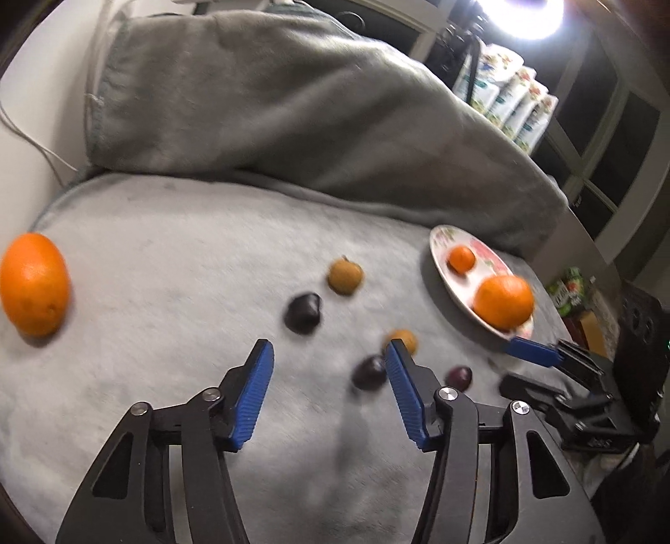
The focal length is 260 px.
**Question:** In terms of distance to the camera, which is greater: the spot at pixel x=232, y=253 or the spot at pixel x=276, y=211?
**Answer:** the spot at pixel x=276, y=211

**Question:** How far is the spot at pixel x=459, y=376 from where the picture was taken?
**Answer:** 17.8cm

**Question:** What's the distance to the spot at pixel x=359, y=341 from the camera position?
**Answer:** 18.7cm

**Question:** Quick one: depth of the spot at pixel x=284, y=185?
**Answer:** 28.7cm

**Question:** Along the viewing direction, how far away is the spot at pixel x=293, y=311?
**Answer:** 16.9cm

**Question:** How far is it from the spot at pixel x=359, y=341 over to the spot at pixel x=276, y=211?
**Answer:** 15.5cm

